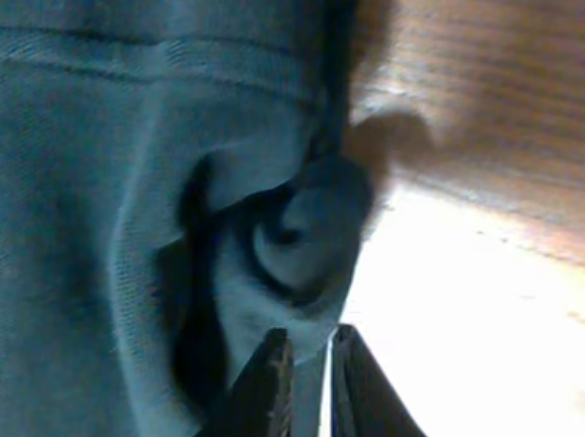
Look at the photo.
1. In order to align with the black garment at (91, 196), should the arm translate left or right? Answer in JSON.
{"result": "left"}
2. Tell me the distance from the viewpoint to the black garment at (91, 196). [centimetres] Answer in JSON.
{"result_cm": 13.0}
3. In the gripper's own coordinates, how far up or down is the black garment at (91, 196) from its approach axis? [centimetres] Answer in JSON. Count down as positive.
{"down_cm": -1.3}
